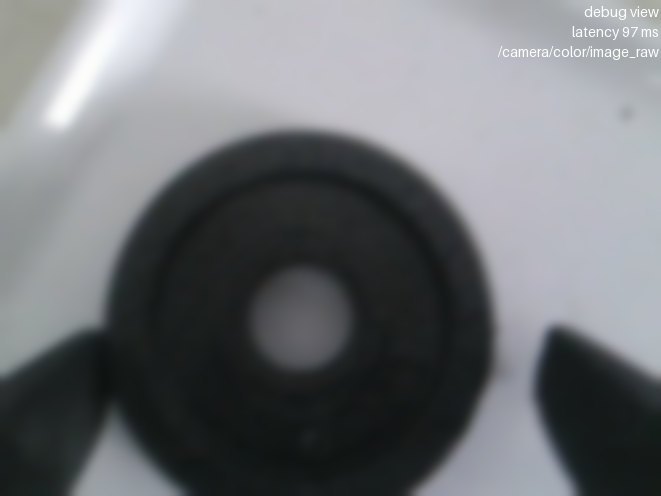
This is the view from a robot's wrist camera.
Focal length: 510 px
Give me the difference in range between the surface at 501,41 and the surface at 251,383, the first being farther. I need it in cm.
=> About 3.3 cm.
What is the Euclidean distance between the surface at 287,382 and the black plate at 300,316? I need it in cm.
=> About 1.8 cm.
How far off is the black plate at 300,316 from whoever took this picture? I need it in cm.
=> About 12.7 cm.
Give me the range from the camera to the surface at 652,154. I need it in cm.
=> About 14.3 cm.
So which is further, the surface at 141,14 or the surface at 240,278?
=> The surface at 141,14.
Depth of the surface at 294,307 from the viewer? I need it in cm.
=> About 12.7 cm.
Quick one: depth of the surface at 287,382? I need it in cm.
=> About 11.3 cm.
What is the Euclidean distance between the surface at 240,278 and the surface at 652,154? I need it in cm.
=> About 11.8 cm.
